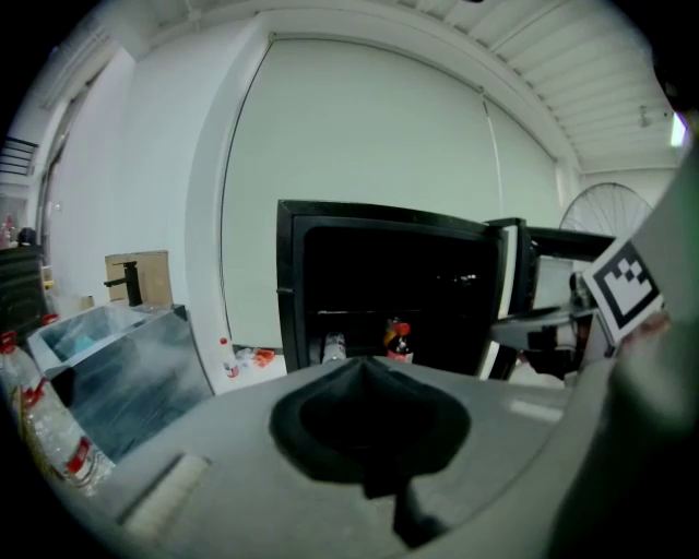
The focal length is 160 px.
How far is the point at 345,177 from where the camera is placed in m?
0.709

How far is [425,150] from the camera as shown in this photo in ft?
2.467

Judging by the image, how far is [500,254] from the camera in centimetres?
23.6

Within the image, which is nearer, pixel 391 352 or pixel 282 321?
pixel 282 321

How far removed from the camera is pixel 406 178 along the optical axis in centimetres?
76.1

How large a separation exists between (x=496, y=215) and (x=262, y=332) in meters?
1.652

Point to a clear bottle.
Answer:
[335,347]

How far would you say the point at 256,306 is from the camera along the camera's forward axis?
738 mm

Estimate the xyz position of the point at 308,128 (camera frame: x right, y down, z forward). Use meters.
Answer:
(-0.246, -0.732, 0.633)

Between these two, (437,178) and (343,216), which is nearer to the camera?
(343,216)

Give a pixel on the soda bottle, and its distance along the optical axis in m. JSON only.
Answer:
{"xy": [398, 340], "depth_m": 0.361}

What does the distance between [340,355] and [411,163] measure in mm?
937

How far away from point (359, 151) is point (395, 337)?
833 millimetres

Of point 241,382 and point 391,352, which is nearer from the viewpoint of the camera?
point 391,352

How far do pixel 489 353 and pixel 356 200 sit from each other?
750 millimetres

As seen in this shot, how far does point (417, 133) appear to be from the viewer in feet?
2.391

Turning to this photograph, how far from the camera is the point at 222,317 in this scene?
69.2cm

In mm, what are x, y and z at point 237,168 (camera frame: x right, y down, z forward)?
(-588, -524, 611)

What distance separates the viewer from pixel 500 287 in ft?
0.789
